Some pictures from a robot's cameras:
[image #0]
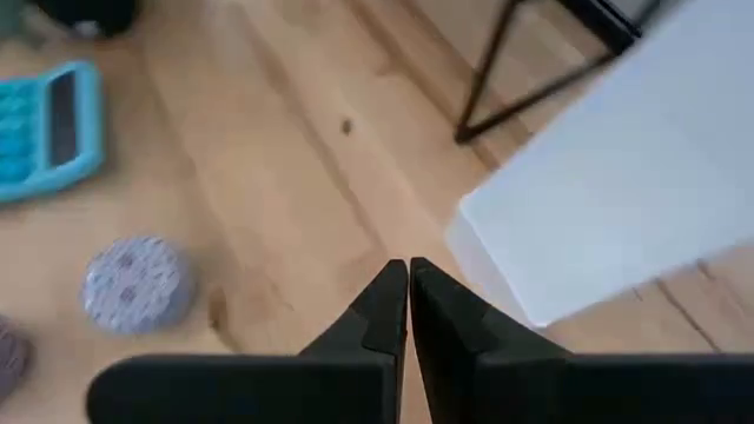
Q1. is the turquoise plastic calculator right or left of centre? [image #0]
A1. left

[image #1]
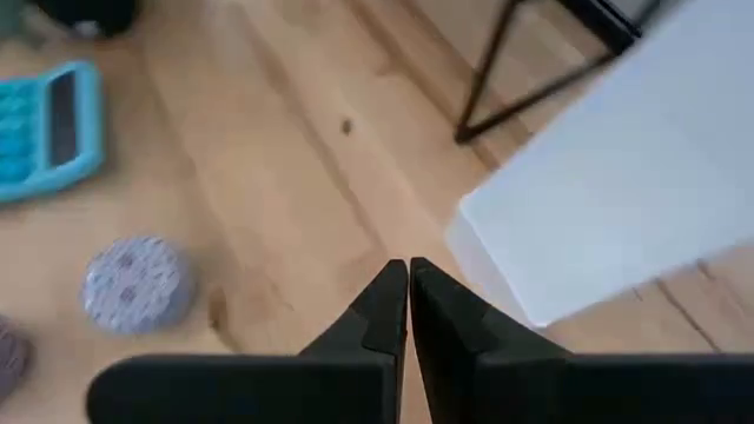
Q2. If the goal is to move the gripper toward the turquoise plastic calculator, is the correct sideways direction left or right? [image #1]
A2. left

